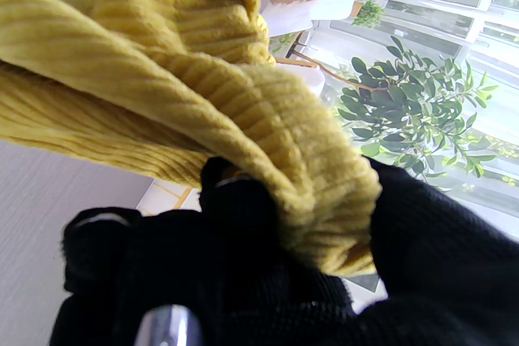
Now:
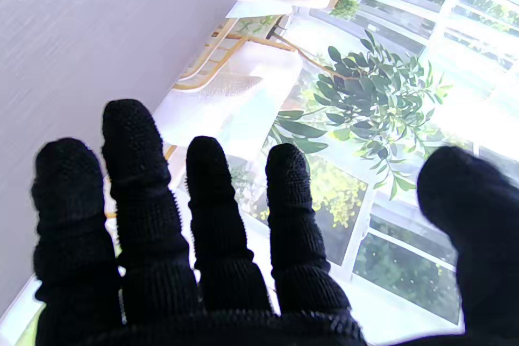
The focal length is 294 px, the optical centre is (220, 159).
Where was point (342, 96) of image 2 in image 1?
[369, 109]
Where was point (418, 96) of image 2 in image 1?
[457, 101]
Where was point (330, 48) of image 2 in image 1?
[354, 59]
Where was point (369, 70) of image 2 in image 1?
[398, 78]
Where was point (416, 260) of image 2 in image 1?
hidden
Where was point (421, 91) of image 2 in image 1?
[459, 96]
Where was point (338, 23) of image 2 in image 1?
[361, 32]
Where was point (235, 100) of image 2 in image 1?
hidden
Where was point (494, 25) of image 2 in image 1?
out of view
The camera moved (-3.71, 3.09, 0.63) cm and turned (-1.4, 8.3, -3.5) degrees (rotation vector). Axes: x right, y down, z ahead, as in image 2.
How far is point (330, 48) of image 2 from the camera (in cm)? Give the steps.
Same point in image 1: (354, 59)
Lens distortion: small
Without the rotation = (354, 59) rotated by (1.4, -8.3, 3.5) degrees = (312, 63)
Shift in x = 312 − 330 = -18 px
Pixels from centre = 312 − 220 = 92 px
Depth = (focal length × move right − pixels from centre × move ahead) / shift = (294 × (-3.71) − 92 × 0.63) / (-18) = (-1090.74 − 57.96) / (-18) = -1148.7 / (-18) = 63.8 cm
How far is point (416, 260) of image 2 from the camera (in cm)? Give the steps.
Same point in image 1: hidden, so can't triangulate
Estimated depth ≈ 47.6 cm
